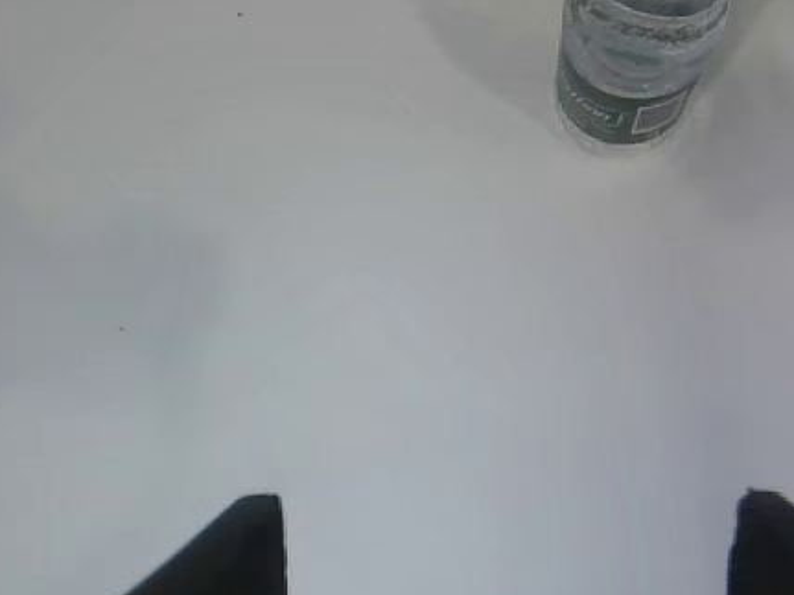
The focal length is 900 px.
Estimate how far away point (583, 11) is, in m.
0.32
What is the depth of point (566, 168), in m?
0.43
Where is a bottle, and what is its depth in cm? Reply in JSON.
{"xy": [645, 10], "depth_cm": 30.1}
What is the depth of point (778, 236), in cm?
42.2
